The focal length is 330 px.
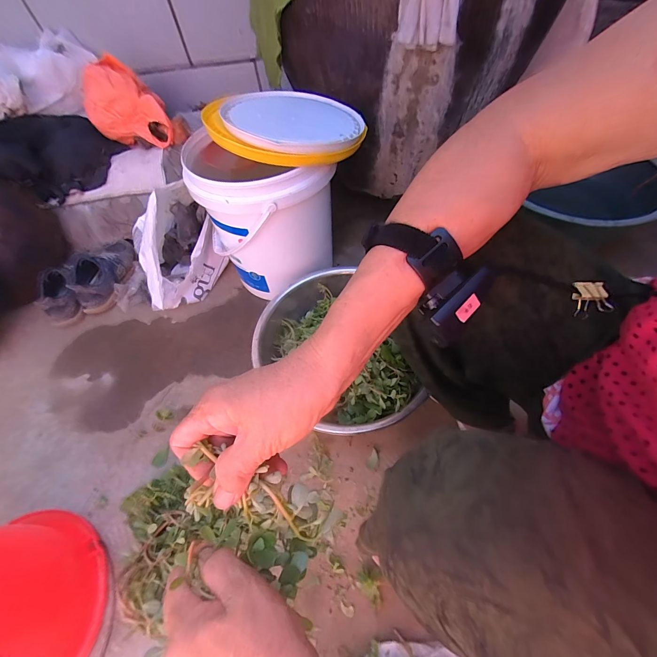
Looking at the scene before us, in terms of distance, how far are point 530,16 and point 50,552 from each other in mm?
1205

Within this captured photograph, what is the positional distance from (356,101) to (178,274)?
0.582 meters

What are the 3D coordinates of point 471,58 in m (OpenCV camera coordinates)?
(0.263, -0.496, 0.603)

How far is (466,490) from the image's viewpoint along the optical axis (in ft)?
0.501

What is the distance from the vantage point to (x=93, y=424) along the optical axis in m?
0.694

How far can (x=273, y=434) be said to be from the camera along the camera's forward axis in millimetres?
210

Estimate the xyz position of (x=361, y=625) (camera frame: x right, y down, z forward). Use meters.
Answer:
(0.049, 0.444, 0.490)

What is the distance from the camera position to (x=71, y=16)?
38.27 inches

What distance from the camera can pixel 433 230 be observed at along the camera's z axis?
0.765 ft

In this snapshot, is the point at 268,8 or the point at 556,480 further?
the point at 268,8

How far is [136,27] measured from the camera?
3.348ft

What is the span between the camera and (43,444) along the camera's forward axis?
0.676 meters

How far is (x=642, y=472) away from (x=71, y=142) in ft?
4.427

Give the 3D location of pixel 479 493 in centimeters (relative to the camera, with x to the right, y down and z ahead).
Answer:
(6.9, 7.5, 15.0)

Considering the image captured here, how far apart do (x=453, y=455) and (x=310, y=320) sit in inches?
21.90

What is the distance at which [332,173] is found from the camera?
0.632 m

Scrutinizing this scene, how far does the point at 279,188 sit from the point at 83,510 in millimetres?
682

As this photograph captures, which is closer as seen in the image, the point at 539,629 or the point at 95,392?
the point at 539,629

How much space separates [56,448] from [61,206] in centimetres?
67.1

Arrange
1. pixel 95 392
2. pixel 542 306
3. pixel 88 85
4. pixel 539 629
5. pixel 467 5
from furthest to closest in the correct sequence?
pixel 88 85 > pixel 95 392 > pixel 467 5 > pixel 542 306 > pixel 539 629

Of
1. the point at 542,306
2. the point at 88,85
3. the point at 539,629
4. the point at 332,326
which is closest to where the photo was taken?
the point at 539,629

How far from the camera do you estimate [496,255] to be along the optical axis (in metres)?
0.298

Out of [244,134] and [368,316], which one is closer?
[368,316]
